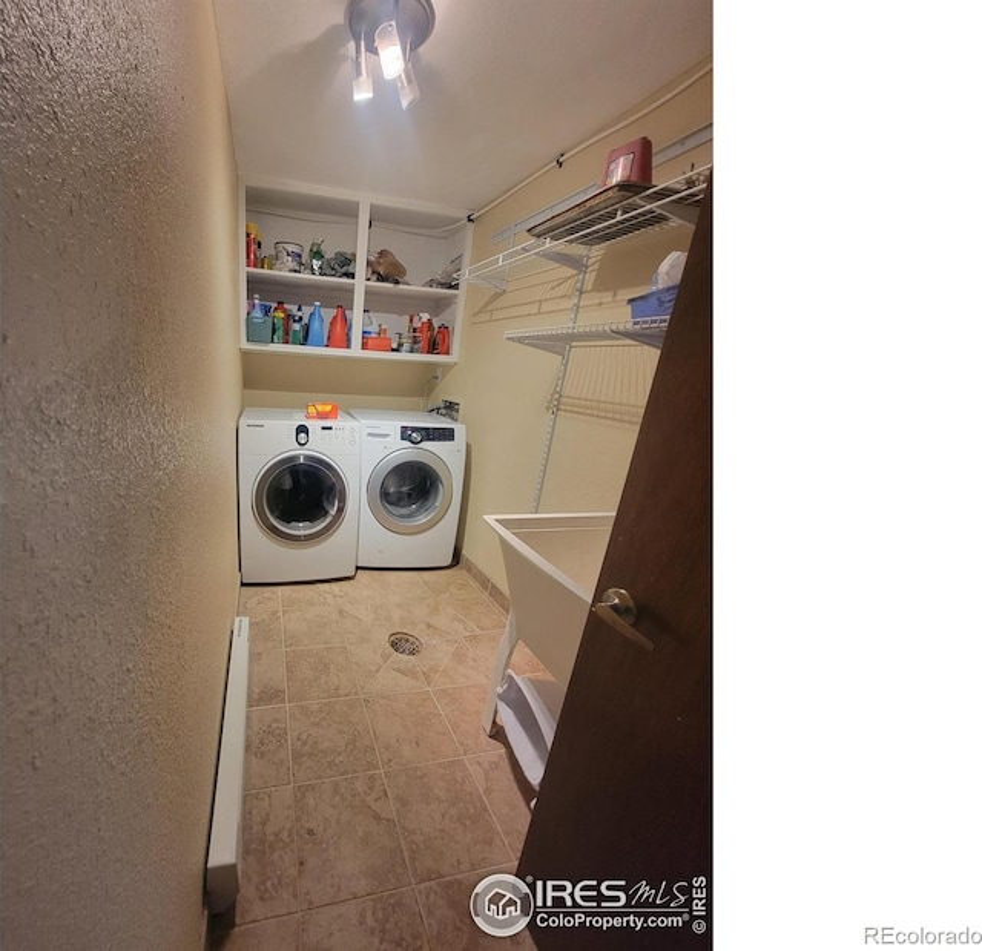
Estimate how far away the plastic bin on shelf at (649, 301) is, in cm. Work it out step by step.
Edge pixels: (627, 303), (677, 294)
Real span ~ 14.4 cm
Apparent span = sqrt((677 - 627)**2 + (303 - 294)**2) = 51 px
Focal length ~ 460 px
Depth = focal length * real span / apparent span = 460 * 14.4 / 51 = 129.9 cm
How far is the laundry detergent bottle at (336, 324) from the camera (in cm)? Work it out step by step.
Edge pixels: (339, 305), (337, 348)
Real span ~ 28.2 cm
Apparent span = sqrt((339 - 337)**2 + (348 - 305)**2) = 43 px
Depth = focal length * real span / apparent span = 460 * 28.2 / 43 = 301.7 cm
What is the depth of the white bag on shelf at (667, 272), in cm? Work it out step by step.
Edge pixels: (674, 251), (663, 289)
Real span ~ 11.0 cm
Apparent span = sqrt((674 - 663)**2 + (289 - 251)**2) = 40 px
Depth = focal length * real span / apparent span = 460 * 11.0 / 40 = 126.5 cm
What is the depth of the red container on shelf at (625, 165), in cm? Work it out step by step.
Edge pixels: (641, 136), (641, 185)
Real span ~ 15.3 cm
Apparent span = 185 - 136 = 49 px
Depth = focal length * real span / apparent span = 460 * 15.3 / 49 = 143.6 cm
